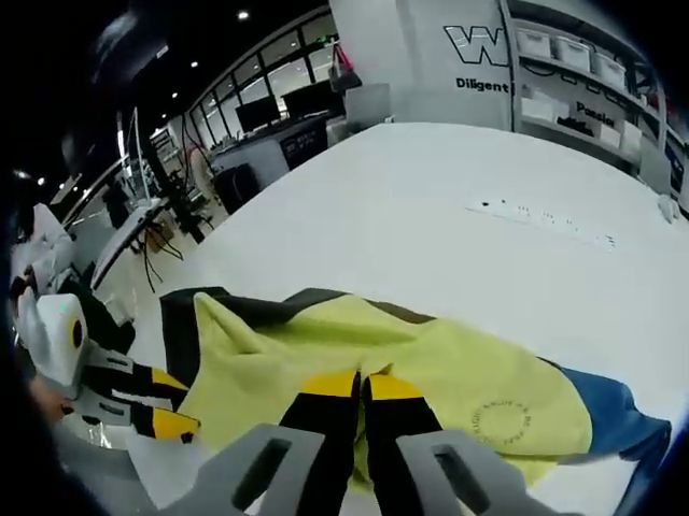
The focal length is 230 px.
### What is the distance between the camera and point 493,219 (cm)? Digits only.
25.4

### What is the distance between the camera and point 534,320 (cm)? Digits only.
15.2

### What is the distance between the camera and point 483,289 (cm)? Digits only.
18.9

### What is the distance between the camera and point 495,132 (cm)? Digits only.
56.2

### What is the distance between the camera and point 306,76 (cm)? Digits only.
255.7

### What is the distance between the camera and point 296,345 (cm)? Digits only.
17.4

